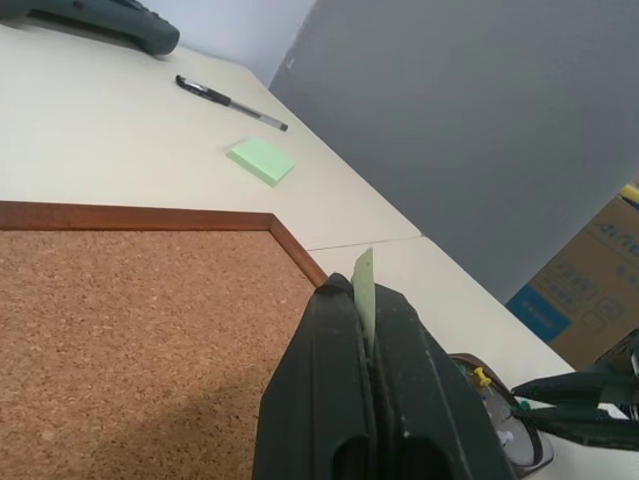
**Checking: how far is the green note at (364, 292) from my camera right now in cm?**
It's roughly 8.5 cm from the lens.

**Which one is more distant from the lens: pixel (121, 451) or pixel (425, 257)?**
Pixel (425, 257), by depth.

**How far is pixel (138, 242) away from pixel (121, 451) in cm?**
Just about 11.8 cm.

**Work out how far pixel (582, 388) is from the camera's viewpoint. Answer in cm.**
27.8 cm.

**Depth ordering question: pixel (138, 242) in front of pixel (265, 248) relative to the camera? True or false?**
true

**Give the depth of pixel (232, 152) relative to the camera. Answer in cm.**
43.3 cm from the camera.

